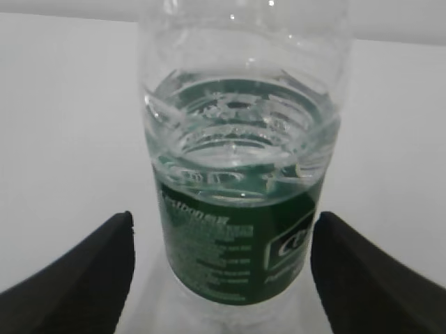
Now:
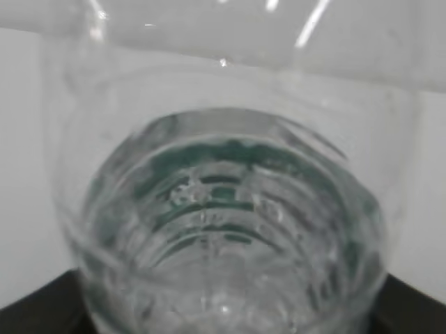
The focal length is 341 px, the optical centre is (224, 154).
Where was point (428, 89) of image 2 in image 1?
[420, 42]
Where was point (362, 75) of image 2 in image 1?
[358, 33]
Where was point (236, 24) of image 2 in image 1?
out of view
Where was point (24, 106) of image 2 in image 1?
[62, 77]
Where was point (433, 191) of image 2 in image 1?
[414, 125]
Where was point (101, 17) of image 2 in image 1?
out of view
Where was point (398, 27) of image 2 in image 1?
out of view
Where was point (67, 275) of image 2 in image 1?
on the gripper
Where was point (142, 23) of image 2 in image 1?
out of view
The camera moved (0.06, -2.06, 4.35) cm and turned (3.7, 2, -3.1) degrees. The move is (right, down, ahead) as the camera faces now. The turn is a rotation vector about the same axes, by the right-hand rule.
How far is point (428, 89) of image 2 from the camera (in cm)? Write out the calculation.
Same point in image 1: (420, 42)
Lens distortion: small
Corrected for the turn = (420, 42) rotated by (-3.7, -2, 3.1) degrees = (406, 78)
Shift in x = 406 - 428 = -22 px
Pixels from centre = 406 - 224 = 182 px
Depth = (focal length × move right - pixels from centre × move ahead) / shift = (341 × 0.06 - 182 × 4.35) / (-22) = (20.46 - 791.7) / (-22) = -771.24 / (-22) = 35.1 cm
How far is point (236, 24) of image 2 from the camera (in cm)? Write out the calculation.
Same point in image 1: out of view, so can't triangulate
Estimated depth ≈ 35.8 cm
